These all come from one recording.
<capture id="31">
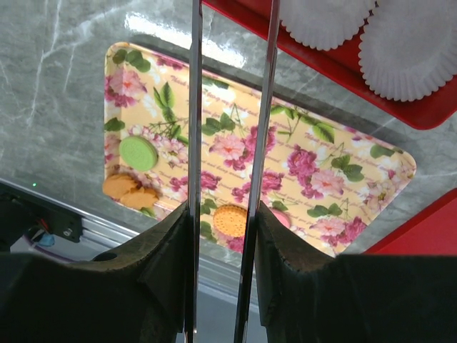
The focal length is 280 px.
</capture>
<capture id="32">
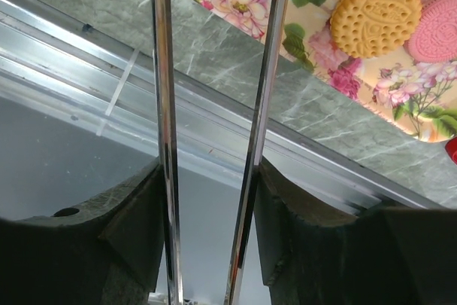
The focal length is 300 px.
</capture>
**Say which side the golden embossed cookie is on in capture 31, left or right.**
Left

